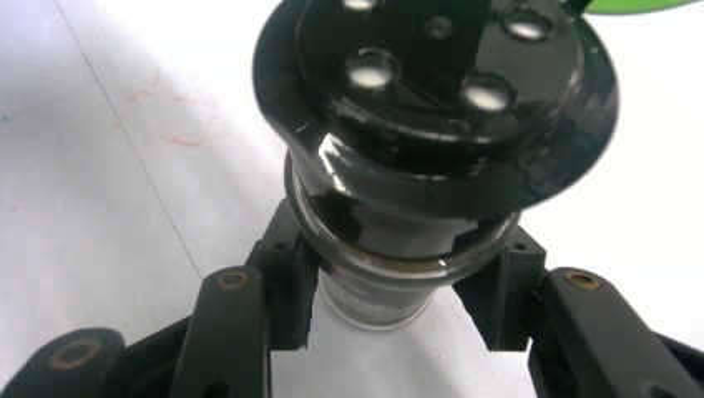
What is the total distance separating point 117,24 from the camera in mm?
192

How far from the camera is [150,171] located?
6.01 inches

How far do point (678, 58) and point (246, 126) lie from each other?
0.734ft

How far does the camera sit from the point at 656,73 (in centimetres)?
18.3

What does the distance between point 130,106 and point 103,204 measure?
5.1 cm

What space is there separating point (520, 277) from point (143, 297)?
0.125 m

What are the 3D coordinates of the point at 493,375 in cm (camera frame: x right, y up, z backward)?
(4.8, -5.9, -12.0)

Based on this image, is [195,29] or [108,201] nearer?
[108,201]

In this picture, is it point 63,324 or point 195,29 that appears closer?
point 63,324

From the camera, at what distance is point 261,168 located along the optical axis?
154mm

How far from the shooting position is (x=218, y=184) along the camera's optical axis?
0.150 meters

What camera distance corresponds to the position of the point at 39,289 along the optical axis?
0.130m

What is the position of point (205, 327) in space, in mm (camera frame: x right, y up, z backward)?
(-22, -19, -54)

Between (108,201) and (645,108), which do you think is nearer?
(108,201)

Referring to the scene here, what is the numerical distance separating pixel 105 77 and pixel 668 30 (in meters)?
0.297

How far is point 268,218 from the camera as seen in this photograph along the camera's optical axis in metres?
0.144

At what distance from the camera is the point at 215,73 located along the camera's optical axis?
0.177m
